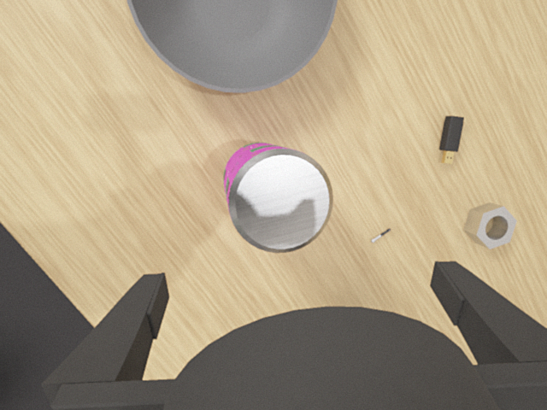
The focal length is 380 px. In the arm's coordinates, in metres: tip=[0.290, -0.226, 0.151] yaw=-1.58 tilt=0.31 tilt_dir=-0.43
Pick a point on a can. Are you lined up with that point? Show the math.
Can: at (277, 196)
Spot straight below the gripper: (260, 211)
Gap right in the image ≈ 0.011 m
Gap up in the image ≈ 0.008 m
Image right, in the arm's axes = (cos(yaw), sin(yaw)) = (cos(-1.58), sin(-1.58)) = (-0.009, -1.000)
Image up, in the arm's axes = (-sin(yaw), cos(yaw)) = (1.000, -0.009)
Move = gap right × image right + gap up × image up = 0.011 × (-0.009, -1.000) + 0.008 × (1.000, -0.009) = (0.008, -0.011) m
Target = tip + move = (0.290, -0.226) + (0.008, -0.011) = (0.298, -0.237) m
Distance to move = √(0.008² + (-0.011)²) = 0.014 m
Lined up (within 0.02 m)? 0.014 < 0.02, so yes
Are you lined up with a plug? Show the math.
Plug: at (450, 137)
Spot straight below the gripper: (260, 211)
Gap right in the image ≈ 0.195 m
Gap up in the image ≈ 0.033 m
Image right, in the arm's axes = (cos(yaw), sin(yaw)) = (cos(-1.58), sin(-1.58)) = (-0.009, -1.000)
Image up, in the arm's axes = (-sin(yaw), cos(yaw)) = (1.000, -0.009)
Move = gap right × image right + gap up × image up = 0.195 × (-0.009, -1.000) + 0.033 × (1.000, -0.009) = (0.031, -0.195) m
Target = tip + move = (0.290, -0.226) + (0.031, -0.195) = (0.321, -0.421) m
Distance to move = √(0.031² + (-0.195)²) = 0.197 m
Lined up (within 0.02 m)? 0.197 ≥ 0.02, so no
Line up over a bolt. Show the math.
Bolt: at (379, 236)
Spot straight below the gripper: (260, 211)
Gap right in the image ≈ 0.130 m
Gap up in the image ≈ -0.060 m
Image right, in the arm's axes = (cos(yaw), sin(yaw)) = (cos(-1.58), sin(-1.58)) = (-0.009, -1.000)
Image up, in the arm's axes = (-sin(yaw), cos(yaw)) = (1.000, -0.009)
Move = gap right × image right + gap up × image up = 0.130 × (-0.009, -1.000) + (-0.060) × (1.000, -0.009) = (-0.061, -0.129) m
Target = tip + move = (0.290, -0.226) + (-0.061, -0.129) = (0.229, -0.355) m
Distance to move = √((-0.061)² + (-0.129)²) = 0.143 m
Lined up before moving (within 0.02 m)? 0.143 ≥ 0.02, so no
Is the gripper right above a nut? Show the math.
Nut: at (497, 229)
Spot straight below the gripper: (260, 211)
Gap right in the image ≈ 0.255 m
Gap up in the image ≈ -0.062 m
Image right, in the arm's axes = (cos(yaw), sin(yaw)) = (cos(-1.58), sin(-1.58)) = (-0.009, -1.000)
Image up, in the arm's axes = (-sin(yaw), cos(yaw)) = (1.000, -0.009)
Move = gap right × image right + gap up × image up = 0.255 × (-0.009, -1.000) + (-0.062) × (1.000, -0.009) = (-0.064, -0.254) m
Target = tip + move = (0.290, -0.226) + (-0.064, -0.254) = (0.226, -0.480) m
Distance to move = √((-0.064)² + (-0.254)²) = 0.262 m
Lined up (within 0.02 m)? 0.262 ≥ 0.02, so no
